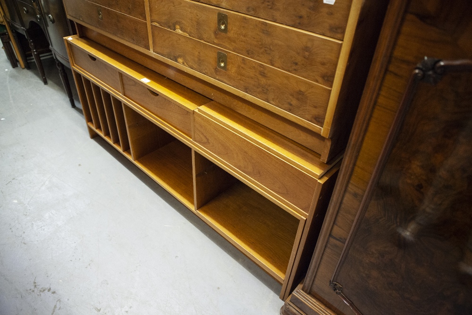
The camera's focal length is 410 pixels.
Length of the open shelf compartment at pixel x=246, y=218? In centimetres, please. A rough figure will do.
62 centimetres
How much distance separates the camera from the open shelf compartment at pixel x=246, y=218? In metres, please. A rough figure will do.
1.75 metres
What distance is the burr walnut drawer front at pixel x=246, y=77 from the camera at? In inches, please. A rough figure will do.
50 inches
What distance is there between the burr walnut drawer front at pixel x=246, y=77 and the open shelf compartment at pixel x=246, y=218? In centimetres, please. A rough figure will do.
70 centimetres
